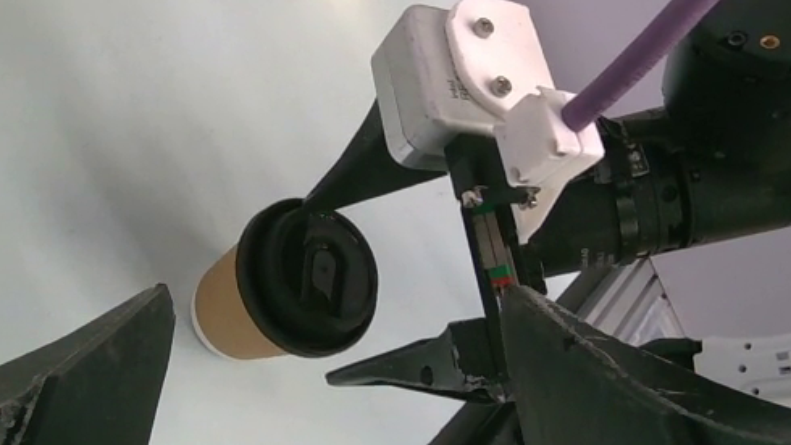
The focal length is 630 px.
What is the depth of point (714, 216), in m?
0.226
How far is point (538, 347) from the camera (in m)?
0.122
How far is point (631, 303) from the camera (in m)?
0.777
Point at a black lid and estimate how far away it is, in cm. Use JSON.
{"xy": [305, 263], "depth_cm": 33.2}
